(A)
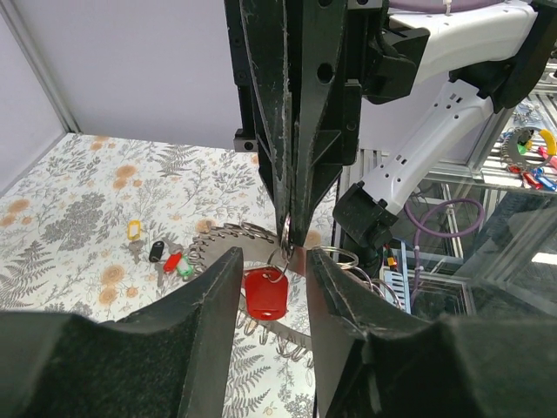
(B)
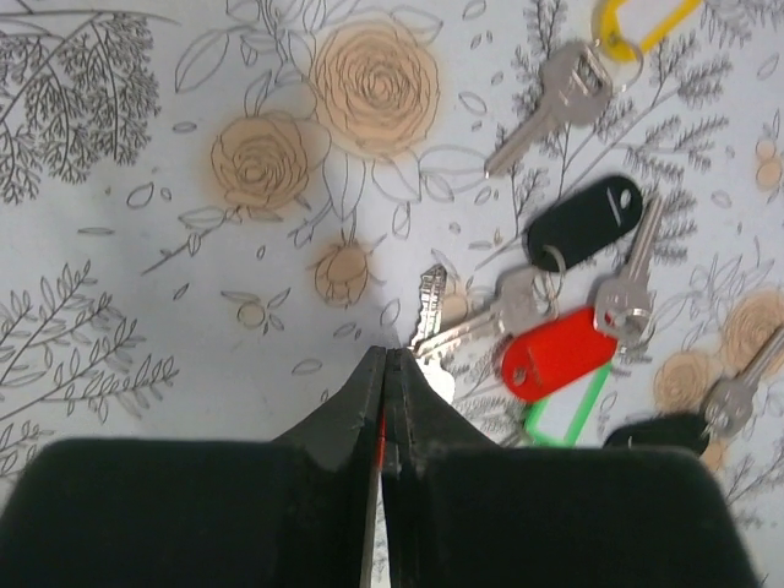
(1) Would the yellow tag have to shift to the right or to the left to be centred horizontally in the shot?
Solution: Left.
